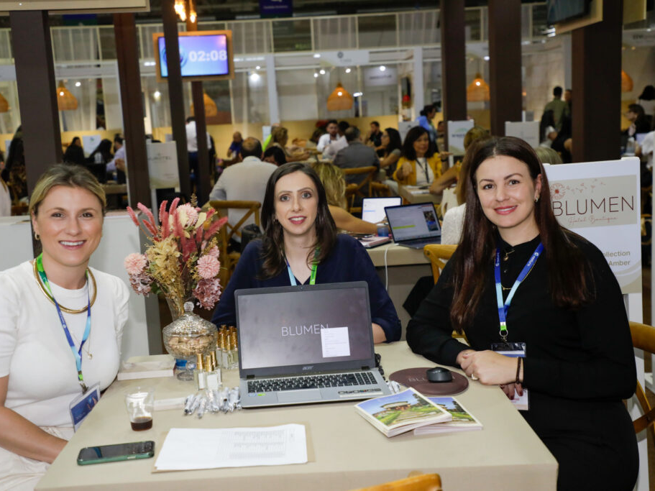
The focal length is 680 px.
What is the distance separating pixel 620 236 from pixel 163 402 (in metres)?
2.00

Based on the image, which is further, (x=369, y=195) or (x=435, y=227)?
(x=369, y=195)

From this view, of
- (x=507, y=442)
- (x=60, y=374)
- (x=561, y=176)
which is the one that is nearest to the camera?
(x=507, y=442)

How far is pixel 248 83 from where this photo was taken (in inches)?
662

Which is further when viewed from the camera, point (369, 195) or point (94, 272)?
point (369, 195)

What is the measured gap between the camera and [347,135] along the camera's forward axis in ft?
33.6

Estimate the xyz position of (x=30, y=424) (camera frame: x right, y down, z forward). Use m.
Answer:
(-0.81, 0.49, 1.85)

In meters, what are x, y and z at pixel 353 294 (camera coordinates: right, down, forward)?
(0.08, 0.14, 2.02)

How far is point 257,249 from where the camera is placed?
8.84 ft

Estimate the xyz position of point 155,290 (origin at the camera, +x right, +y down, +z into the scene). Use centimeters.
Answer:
(-53, 14, 211)

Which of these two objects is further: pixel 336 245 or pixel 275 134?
pixel 275 134

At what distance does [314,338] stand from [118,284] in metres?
0.68

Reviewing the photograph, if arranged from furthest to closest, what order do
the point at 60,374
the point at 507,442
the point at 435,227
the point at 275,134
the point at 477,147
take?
1. the point at 275,134
2. the point at 435,227
3. the point at 477,147
4. the point at 60,374
5. the point at 507,442

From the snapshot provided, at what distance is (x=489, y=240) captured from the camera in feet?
7.38

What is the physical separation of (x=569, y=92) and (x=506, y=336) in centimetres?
1060

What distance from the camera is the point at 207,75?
9600 mm

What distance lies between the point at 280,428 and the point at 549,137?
36.1 ft

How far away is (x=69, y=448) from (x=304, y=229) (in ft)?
4.05

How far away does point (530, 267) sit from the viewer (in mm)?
2121

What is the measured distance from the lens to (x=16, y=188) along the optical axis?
914 cm

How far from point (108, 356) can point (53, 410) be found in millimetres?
213

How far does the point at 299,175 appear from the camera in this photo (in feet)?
8.67

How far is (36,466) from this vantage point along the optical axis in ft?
6.16
